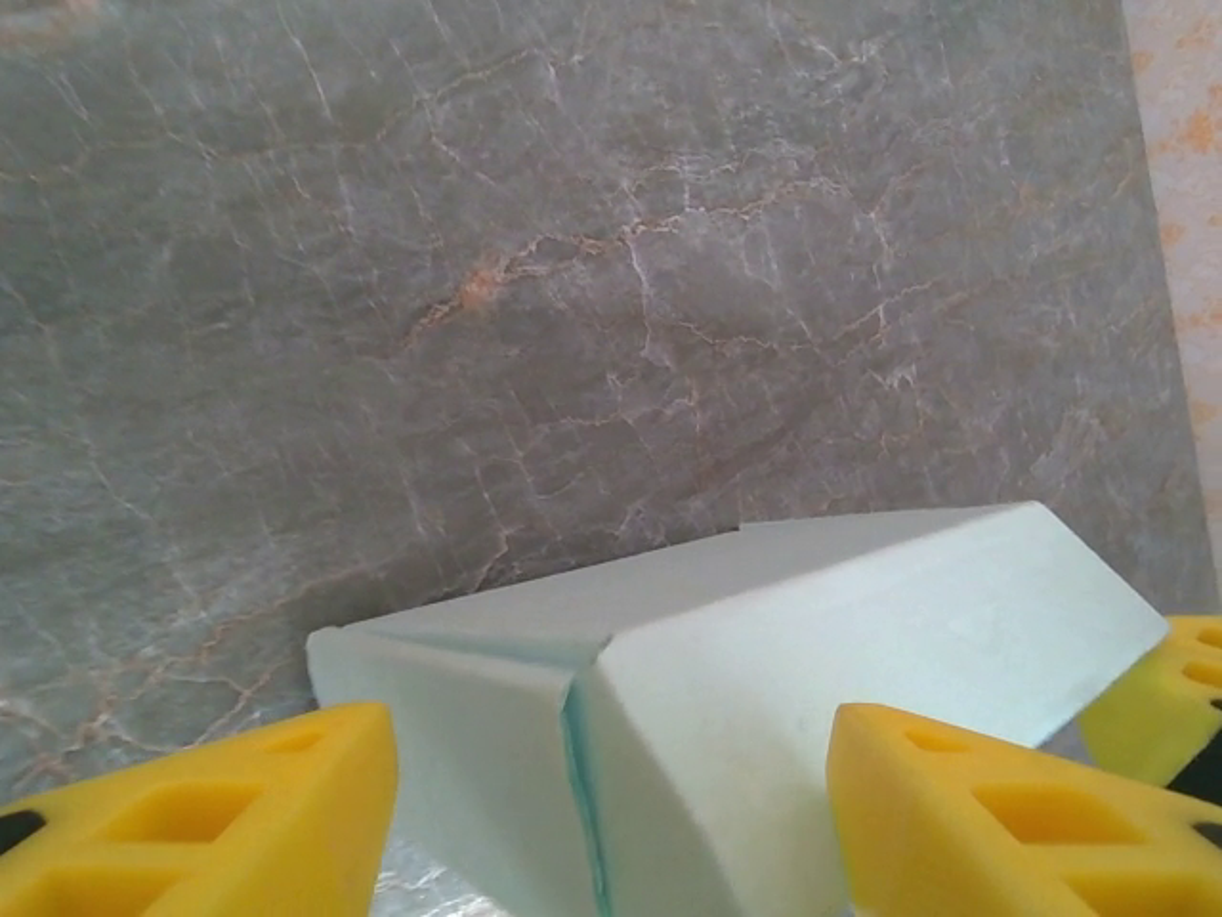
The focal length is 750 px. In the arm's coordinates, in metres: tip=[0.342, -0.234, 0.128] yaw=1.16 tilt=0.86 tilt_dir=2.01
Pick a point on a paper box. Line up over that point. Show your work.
Paper box: pixel (841, 640)
Going straight down, the gripper lands at: (595, 734)
Offset right in the picture ≈ 0.045 m
Offset up in the picture ≈ 0.010 m
Picture right, in the arm's axes = (cos(yaw), sin(yaw)) = (cos(1.16), sin(1.16)) = (0.399, 0.917)
Picture up, in the arm's axes = (-sin(yaw), cos(yaw)) = (-0.917, 0.399)
Move = offset right * picture right + offset up * picture up = 0.045 * (0.399, 0.917) + 0.010 * (-0.917, 0.399) = (0.009, 0.045) m
New position = tip + move = (0.342, -0.234) + (0.009, 0.045) = (0.351, -0.189) m
Distance to move = sqrt(0.009^2 + 0.045^2) = 0.046 m
Lined up before moving (within 0.02 m)? 0.046 >= 0.02, so no
